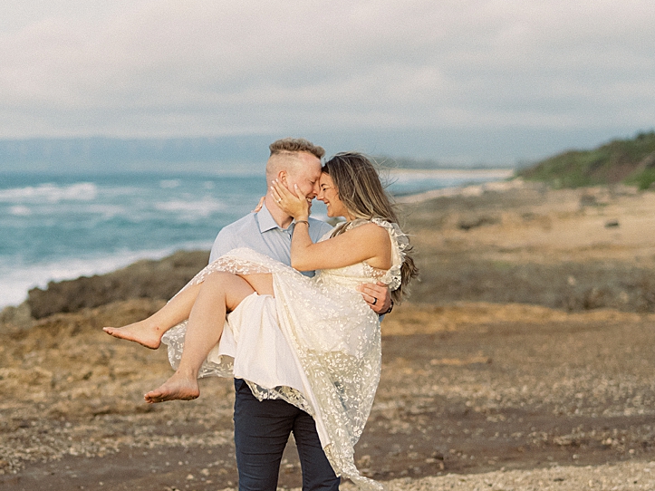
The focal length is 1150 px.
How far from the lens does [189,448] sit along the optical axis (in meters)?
9.08

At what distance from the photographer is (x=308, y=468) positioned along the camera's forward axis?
4321 millimetres

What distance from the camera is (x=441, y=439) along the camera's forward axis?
947 centimetres

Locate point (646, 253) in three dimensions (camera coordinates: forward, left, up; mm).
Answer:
(23059, -6280, -166)

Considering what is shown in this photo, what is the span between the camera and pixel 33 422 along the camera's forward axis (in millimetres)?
9964

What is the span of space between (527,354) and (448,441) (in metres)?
4.18

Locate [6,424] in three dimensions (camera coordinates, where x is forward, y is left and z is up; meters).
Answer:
(9.87, 2.80, -1.56)

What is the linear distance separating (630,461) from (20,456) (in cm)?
464

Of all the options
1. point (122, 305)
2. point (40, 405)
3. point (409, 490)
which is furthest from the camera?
point (122, 305)

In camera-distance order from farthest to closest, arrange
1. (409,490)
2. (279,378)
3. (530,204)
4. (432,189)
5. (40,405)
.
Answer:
(432,189), (530,204), (40,405), (409,490), (279,378)

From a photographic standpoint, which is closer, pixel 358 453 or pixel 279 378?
pixel 279 378

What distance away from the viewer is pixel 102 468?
8.46 metres

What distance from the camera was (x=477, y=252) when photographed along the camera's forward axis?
24.8m

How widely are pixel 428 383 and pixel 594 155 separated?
50.3 m

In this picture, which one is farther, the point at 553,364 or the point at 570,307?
the point at 570,307

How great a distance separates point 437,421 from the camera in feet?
33.4

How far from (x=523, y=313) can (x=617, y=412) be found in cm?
582

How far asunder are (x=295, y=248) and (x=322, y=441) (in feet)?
2.34

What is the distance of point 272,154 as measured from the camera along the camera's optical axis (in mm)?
4368

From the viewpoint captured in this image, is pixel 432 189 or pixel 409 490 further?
pixel 432 189

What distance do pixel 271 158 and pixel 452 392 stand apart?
24.3 feet

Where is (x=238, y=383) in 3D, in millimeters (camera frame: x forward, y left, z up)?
(4371, 340, -529)

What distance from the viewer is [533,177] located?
66.3 m
